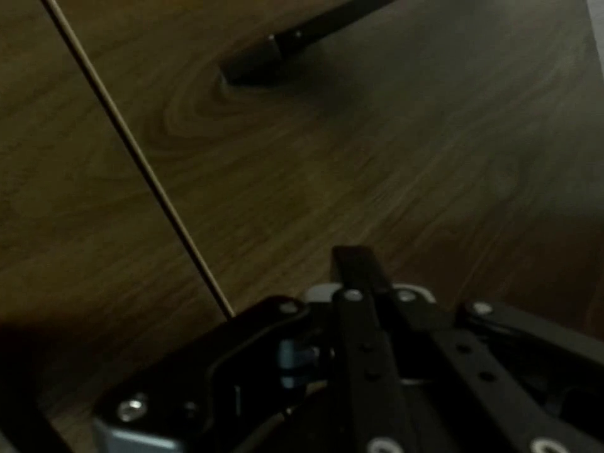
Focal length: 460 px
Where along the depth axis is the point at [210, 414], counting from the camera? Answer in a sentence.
The point at [210, 414] sits 8.7 centimetres from the camera.
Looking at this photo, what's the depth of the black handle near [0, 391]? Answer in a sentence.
The black handle near [0, 391] sits 11.2 centimetres from the camera.
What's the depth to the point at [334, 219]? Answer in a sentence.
The point at [334, 219] lies at roughly 23.6 centimetres from the camera.
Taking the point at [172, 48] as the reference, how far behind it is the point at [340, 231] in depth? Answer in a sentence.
Relative to the camera, the point at [340, 231] is deeper than the point at [172, 48] by 6.3 centimetres.
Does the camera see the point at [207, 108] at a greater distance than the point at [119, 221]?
Yes.
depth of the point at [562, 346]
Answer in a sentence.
The estimated depth of the point at [562, 346] from the camera is 10.9 centimetres.
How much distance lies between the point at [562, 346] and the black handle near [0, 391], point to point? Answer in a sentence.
The actual distance between the point at [562, 346] and the black handle near [0, 391] is close to 13.6 centimetres.
